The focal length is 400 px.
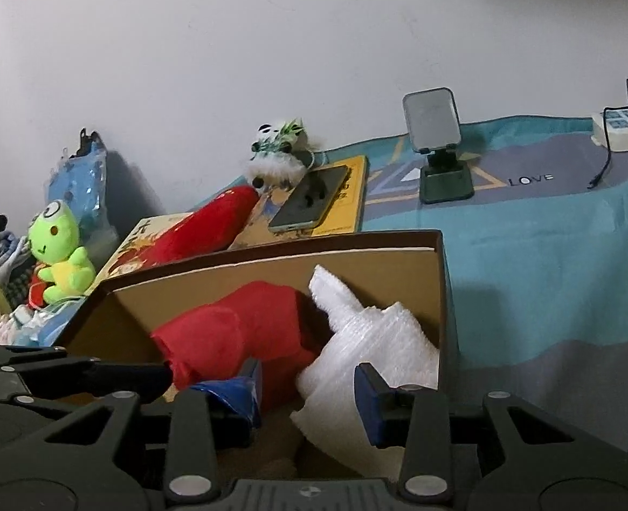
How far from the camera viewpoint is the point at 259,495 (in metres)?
0.057

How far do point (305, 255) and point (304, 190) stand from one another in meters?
0.307

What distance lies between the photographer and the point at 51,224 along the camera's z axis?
0.578 metres

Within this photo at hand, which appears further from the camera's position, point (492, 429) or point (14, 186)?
point (14, 186)

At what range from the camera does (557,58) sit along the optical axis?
1.467 ft

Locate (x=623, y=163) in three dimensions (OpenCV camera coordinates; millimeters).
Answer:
(391, -121, 388)

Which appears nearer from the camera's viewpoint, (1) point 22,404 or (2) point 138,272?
(1) point 22,404

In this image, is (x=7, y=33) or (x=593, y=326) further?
(x=7, y=33)

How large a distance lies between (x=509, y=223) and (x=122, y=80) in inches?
26.78

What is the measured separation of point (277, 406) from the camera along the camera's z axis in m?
0.252

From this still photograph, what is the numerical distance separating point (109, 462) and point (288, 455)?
19.5 centimetres

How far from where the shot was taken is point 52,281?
0.630m

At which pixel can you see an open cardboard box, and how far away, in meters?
[290, 257], 0.294 meters

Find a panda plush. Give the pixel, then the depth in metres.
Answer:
(280, 151), 0.606 metres

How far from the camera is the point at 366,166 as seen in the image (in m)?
0.618

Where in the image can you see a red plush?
(204,232)

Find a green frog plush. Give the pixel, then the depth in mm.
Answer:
[59,254], 592 mm

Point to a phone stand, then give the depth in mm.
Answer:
[439, 146], 474 mm

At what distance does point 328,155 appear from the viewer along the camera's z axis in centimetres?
64.9

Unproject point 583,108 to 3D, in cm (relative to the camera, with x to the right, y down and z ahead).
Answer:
(40.3, -22.6, 47.5)

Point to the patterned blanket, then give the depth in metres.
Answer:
[581, 254], 0.308 metres

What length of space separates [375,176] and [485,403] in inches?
20.84

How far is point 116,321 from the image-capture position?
353 millimetres
